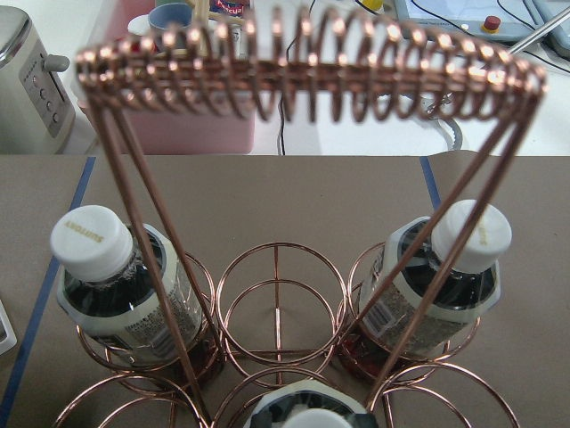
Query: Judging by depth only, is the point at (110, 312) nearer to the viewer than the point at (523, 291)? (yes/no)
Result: yes
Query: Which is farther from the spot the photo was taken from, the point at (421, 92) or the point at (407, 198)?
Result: point at (407, 198)
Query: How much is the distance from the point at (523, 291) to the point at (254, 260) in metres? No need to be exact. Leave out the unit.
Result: 0.27
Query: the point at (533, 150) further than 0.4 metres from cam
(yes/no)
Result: yes
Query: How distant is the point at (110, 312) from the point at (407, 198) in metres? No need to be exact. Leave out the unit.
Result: 0.36
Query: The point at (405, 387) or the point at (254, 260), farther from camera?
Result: point at (254, 260)
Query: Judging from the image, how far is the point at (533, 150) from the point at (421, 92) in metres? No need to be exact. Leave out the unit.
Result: 0.70
